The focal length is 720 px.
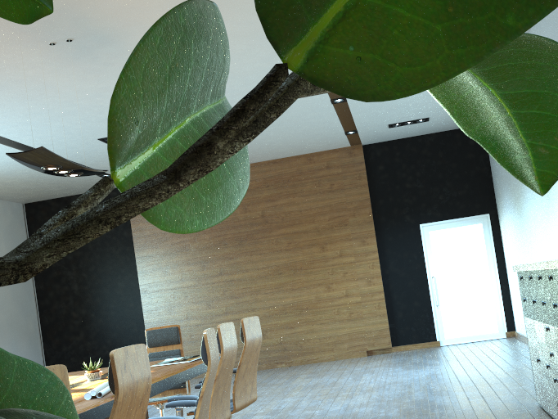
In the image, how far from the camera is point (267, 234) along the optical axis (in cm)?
1305

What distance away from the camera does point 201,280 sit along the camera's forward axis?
43.2ft

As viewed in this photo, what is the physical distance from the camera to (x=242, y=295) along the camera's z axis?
13.0m

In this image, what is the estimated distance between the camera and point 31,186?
12.5 metres

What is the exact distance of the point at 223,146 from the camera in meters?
0.35

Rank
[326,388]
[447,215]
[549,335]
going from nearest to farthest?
[549,335] → [326,388] → [447,215]

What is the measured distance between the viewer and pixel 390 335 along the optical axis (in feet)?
41.3

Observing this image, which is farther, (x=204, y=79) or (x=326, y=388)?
(x=326, y=388)

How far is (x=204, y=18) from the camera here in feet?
1.45

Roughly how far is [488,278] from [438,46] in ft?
41.6

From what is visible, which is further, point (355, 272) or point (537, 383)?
point (355, 272)

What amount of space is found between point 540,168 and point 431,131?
40.6 feet

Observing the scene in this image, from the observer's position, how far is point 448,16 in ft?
1.03

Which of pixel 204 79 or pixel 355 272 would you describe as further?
pixel 355 272

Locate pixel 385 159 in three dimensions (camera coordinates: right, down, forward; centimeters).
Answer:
(189, -87, 1290)

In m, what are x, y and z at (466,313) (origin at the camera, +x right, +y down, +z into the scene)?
(3.27, 1.80, 12.42)

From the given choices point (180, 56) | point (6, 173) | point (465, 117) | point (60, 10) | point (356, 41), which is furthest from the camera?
point (6, 173)

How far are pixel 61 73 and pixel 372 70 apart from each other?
737 cm

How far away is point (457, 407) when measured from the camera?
21.6ft

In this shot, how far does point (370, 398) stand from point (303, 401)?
916 mm

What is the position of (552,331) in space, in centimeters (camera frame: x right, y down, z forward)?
(192, 86, 499)

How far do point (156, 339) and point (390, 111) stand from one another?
16.9 ft

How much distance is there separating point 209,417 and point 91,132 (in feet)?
18.6
